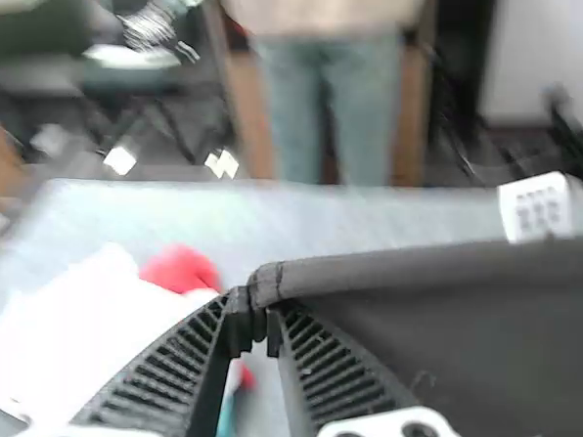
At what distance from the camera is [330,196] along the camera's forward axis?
24.62 inches

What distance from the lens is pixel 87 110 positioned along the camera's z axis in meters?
2.245

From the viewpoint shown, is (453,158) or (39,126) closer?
(453,158)

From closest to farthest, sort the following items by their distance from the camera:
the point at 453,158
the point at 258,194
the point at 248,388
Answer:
the point at 248,388 < the point at 258,194 < the point at 453,158

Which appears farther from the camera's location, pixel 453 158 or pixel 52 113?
pixel 52 113

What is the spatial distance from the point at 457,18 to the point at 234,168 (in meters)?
0.996

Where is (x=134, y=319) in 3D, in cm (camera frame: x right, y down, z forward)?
(-15.7, 10.1, 44.1)

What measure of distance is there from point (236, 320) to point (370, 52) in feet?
3.059

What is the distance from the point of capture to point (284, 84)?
1.027 m

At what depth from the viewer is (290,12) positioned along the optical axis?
0.918 m

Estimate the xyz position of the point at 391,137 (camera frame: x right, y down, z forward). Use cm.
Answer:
(25.1, -20.4, 112.8)

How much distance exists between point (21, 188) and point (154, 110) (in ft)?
2.329

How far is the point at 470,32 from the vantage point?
1.532 m

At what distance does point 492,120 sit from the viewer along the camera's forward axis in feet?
5.677

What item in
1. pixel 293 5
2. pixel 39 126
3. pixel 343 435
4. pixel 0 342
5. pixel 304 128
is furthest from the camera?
pixel 39 126

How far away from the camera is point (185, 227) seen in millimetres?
608

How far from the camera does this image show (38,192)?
2031 millimetres

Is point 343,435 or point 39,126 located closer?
point 343,435

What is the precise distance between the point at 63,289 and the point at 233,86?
2.974 feet

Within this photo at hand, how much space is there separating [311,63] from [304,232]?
1.817 feet

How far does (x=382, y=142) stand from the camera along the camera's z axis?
110.5cm

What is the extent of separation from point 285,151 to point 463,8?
83.3cm

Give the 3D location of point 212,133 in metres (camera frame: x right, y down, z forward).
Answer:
(-0.380, -0.410, 2.134)
